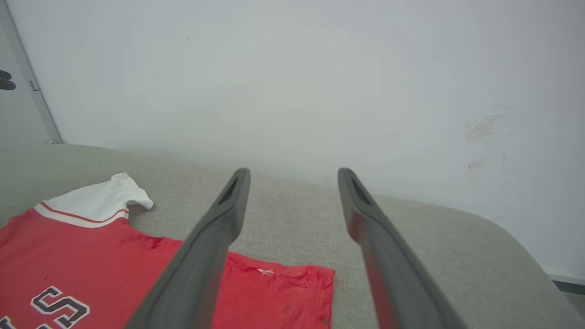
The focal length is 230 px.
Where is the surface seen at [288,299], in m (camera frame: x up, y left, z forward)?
(-0.143, 0.003, 0.228)

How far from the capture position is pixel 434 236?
33.2 centimetres

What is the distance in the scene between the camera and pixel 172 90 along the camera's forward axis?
2.110 ft

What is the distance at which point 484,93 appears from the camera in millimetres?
461

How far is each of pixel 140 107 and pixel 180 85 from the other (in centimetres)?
18.3

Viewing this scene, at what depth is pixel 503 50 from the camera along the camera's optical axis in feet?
1.38

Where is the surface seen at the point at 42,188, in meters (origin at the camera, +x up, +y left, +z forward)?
(-0.049, 0.438, 0.374)

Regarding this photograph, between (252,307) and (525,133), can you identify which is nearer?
(252,307)

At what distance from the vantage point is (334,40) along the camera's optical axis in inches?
19.25

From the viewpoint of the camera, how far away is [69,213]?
1.051 ft

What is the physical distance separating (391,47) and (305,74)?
19.1 centimetres

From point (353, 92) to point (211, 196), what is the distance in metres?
0.39

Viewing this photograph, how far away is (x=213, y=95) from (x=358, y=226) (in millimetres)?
620

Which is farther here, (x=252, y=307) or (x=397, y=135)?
(x=397, y=135)

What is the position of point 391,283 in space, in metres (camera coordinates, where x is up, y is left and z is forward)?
(-0.034, -0.028, 0.061)

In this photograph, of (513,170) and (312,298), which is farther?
(513,170)

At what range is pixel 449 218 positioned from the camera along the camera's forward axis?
383mm

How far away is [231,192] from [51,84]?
1100mm

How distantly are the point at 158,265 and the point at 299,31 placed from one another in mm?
505

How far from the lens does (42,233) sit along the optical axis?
283mm

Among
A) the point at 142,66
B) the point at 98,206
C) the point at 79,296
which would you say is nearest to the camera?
the point at 79,296

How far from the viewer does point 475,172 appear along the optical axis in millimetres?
535

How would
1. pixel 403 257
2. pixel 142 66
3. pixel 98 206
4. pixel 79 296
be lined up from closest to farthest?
pixel 403 257 → pixel 79 296 → pixel 98 206 → pixel 142 66
